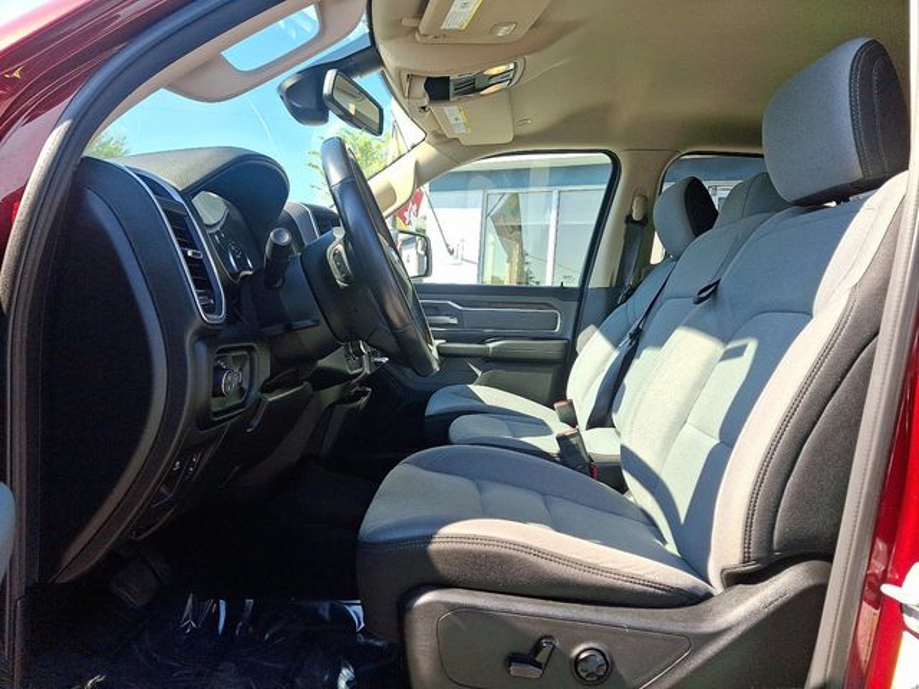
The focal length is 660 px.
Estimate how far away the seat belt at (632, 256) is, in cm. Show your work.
Opposite edges: (640, 193), (623, 302)
Real span ≈ 36.0 cm
Span in pixels = √((640 - 623)² + (302 - 193)²) = 110 px
Distance = focal length · real span / span in pixels = 660 · 36.0 / 110 = 216.0 cm
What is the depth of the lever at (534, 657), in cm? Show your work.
Opposite edges: (507, 670), (556, 644)
Real span ≈ 6.0 cm
Span in pixels = √((556 - 507)² + (670 - 644)²) = 55 px
Distance = focal length · real span / span in pixels = 660 · 6.0 / 55 = 72.0 cm
